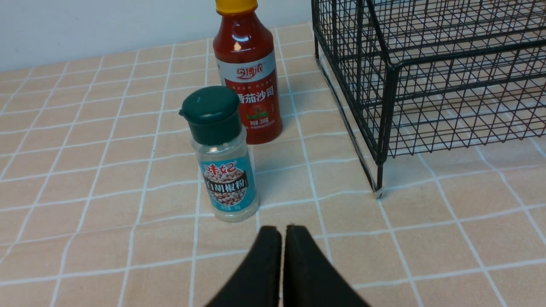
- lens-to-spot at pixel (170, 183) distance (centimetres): 33.7
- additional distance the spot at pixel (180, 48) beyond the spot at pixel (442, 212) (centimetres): 24.8
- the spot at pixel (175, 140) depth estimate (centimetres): 38.2
